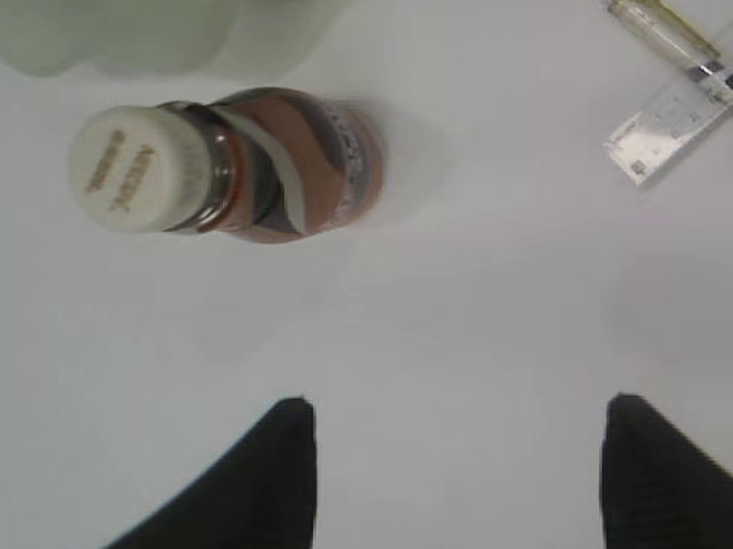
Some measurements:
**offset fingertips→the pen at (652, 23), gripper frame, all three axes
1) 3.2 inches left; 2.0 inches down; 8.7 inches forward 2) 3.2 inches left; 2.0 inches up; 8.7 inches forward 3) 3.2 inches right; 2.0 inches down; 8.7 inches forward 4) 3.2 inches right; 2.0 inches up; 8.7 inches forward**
4) 3.2 inches right; 2.0 inches up; 8.7 inches forward

